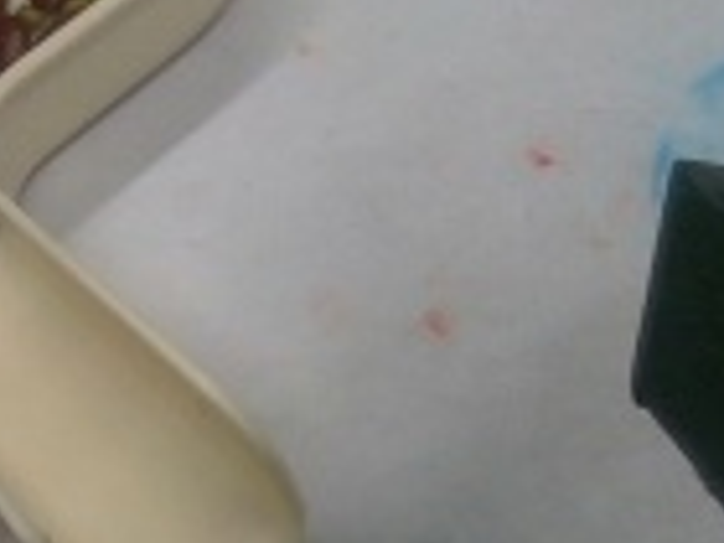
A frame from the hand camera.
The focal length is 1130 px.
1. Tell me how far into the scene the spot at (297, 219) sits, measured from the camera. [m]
0.158 m
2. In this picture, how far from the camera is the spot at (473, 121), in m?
0.164 m
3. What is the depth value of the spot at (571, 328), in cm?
14.5 cm
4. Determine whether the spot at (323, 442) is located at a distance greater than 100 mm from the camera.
Yes
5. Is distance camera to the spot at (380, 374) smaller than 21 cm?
Yes
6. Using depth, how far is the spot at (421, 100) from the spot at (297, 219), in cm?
2.7 cm
